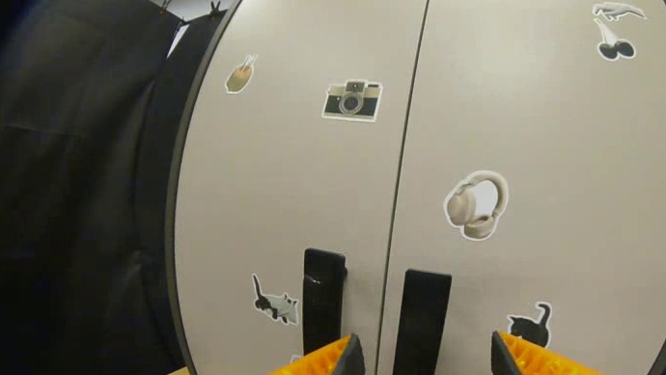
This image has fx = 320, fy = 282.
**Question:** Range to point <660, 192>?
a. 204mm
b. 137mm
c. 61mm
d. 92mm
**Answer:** b

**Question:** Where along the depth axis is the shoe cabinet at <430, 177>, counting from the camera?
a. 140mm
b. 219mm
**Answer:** b

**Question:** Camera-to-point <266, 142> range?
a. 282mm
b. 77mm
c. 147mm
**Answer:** a

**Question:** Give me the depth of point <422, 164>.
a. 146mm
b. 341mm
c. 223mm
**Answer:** c

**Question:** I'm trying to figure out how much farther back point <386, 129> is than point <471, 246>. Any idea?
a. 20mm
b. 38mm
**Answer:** b

